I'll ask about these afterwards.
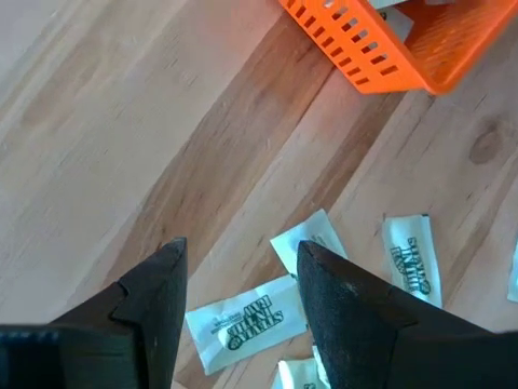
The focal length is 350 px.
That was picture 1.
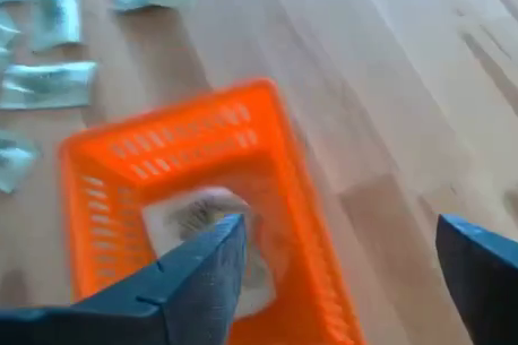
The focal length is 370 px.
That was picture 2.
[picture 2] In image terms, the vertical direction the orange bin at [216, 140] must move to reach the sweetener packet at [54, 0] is up.
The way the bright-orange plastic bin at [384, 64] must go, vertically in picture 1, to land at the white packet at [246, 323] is down.
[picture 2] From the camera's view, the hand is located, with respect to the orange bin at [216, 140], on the right.
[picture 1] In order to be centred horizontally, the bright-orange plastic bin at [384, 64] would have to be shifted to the left.
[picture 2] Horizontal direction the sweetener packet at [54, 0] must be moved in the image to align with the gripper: right.
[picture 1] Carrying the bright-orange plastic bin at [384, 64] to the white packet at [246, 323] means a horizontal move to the left in the frame.
